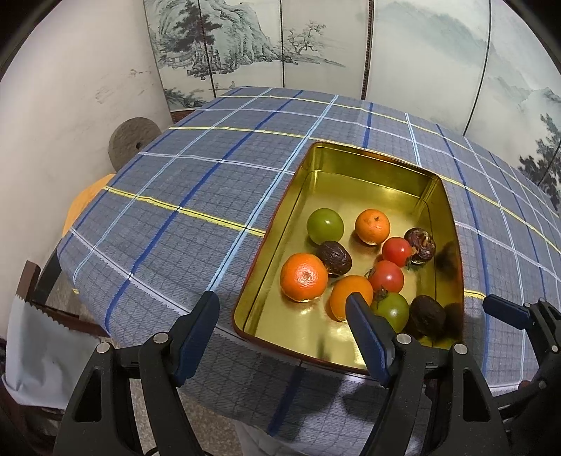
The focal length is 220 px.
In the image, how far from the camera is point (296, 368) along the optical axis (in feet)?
0.494

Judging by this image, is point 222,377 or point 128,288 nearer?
point 222,377

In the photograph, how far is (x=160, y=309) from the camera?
18.1 centimetres

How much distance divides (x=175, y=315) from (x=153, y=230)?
0.400 feet

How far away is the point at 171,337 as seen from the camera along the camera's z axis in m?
0.072

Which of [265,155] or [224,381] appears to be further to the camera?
[265,155]

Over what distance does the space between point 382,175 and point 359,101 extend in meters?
0.382

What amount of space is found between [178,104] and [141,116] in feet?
1.009

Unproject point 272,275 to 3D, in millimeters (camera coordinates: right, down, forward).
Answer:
(-8, 36, 199)

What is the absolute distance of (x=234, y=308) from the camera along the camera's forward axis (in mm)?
134

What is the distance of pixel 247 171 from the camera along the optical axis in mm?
297

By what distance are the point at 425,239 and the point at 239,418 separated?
9.41 inches

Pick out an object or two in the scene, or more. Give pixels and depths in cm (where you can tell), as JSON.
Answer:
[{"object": "gold tin tray", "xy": [368, 154], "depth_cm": 23.9}, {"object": "round stone disc", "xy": [132, 140], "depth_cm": 112.8}, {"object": "blue plaid cloth", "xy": [196, 196], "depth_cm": 27.1}, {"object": "painted folding screen", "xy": [267, 46]}]

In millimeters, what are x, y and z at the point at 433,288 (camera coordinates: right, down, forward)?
(160, 53, 181)

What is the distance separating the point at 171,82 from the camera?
1.125 metres

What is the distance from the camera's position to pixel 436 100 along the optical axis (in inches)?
22.79

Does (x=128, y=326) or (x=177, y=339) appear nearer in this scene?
(x=177, y=339)

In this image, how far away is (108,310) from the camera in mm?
176
